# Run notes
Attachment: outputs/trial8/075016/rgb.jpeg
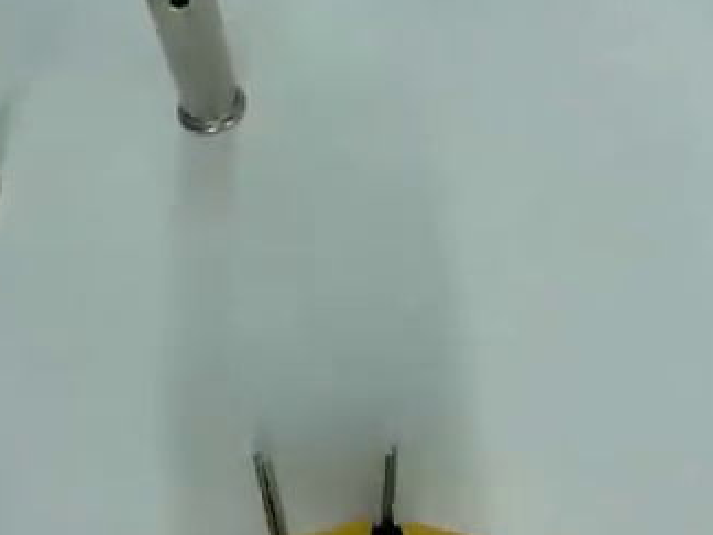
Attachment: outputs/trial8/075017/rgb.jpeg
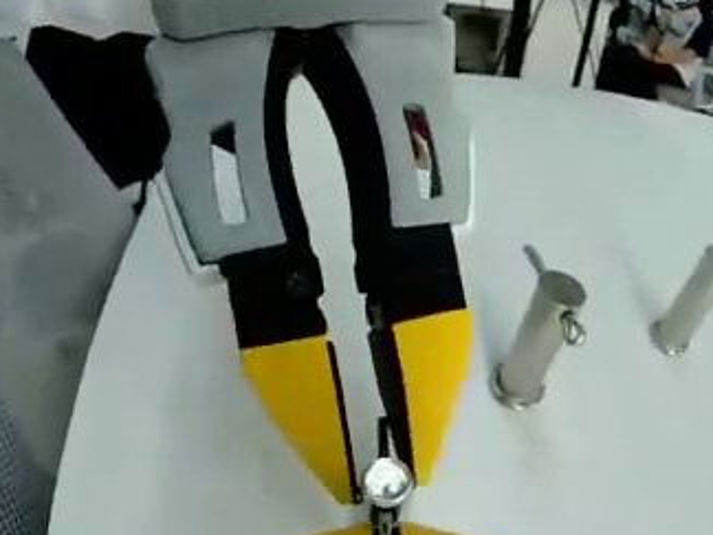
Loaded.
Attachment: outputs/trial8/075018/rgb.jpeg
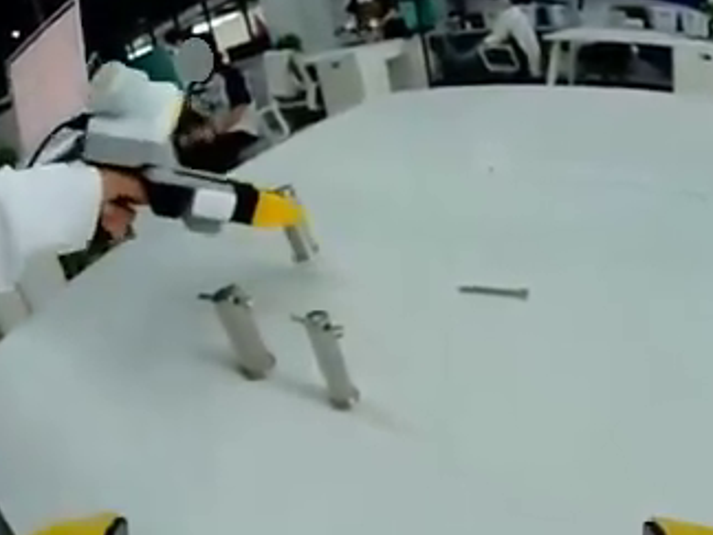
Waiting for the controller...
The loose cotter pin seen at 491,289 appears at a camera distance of 0.34 meters.
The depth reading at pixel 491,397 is 0.25 meters.
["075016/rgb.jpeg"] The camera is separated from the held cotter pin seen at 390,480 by 0.12 meters.
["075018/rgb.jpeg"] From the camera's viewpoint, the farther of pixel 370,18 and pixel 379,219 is pixel 370,18.
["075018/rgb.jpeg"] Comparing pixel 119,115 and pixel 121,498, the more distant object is pixel 119,115.
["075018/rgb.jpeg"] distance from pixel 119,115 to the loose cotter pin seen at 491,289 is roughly 0.30 meters
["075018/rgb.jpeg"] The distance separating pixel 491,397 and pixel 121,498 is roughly 0.23 meters.
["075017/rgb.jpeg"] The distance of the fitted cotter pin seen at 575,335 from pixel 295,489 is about 0.12 meters.
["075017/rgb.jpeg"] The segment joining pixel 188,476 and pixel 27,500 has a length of 0.10 meters.
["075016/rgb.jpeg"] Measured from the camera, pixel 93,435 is 0.12 meters away.
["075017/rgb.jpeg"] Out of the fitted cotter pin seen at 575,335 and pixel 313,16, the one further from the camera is the fitted cotter pin seen at 575,335.
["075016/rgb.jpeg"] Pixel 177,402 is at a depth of 0.12 meters.
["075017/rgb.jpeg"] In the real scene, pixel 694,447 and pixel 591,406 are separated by 0.06 meters, point to point.
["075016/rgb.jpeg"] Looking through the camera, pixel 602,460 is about 0.12 meters away.
